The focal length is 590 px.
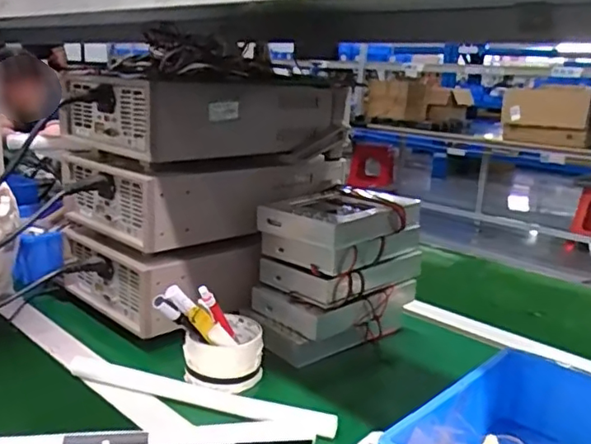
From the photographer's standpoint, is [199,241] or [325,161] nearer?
[199,241]

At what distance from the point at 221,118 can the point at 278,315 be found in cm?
26.0

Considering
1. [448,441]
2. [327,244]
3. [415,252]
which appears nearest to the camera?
[448,441]

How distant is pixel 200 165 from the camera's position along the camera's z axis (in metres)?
0.72

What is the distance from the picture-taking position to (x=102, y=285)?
799 millimetres

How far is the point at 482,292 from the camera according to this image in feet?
3.43

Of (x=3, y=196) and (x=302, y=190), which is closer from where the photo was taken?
(x=3, y=196)

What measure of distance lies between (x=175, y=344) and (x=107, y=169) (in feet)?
0.78

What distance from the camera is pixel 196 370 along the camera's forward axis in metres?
0.64

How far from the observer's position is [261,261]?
768 mm

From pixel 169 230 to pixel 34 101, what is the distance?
154.3 centimetres

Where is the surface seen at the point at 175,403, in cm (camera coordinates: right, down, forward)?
(-12.3, 18.5, 59.8)

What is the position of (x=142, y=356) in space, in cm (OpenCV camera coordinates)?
(-19.1, 16.7, 73.0)

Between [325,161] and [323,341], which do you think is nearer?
[323,341]

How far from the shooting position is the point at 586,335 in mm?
819

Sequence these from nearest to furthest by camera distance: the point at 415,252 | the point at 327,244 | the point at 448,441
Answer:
the point at 448,441 < the point at 327,244 < the point at 415,252

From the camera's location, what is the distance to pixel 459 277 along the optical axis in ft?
3.60

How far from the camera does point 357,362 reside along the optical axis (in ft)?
2.49

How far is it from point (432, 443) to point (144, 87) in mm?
486

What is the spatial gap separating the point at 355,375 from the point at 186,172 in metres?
0.34

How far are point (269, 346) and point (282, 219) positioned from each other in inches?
6.16

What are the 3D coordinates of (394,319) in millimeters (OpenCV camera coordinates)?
(136, 134, 805)

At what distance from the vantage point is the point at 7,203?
2.322 feet
